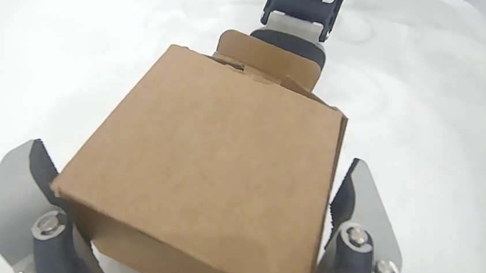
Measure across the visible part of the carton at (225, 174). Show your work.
Physical span ≈ 8.1 cm
Edge pixels: (107, 117), (324, 222)
Span in the image = sqrt((324 - 107)^2 + (222 - 117)^2) = 241 px
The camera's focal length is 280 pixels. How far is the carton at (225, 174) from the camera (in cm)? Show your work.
Depth = focal length * physical span / span in the image = 280 * 8.1 / 241 = 9.4 cm
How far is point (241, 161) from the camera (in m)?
0.09
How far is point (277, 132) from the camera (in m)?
0.10
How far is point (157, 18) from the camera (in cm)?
26.5
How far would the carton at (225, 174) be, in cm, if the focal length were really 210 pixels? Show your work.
Depth = focal length * physical span / span in the image = 210 * 8.1 / 241 = 7.1 cm
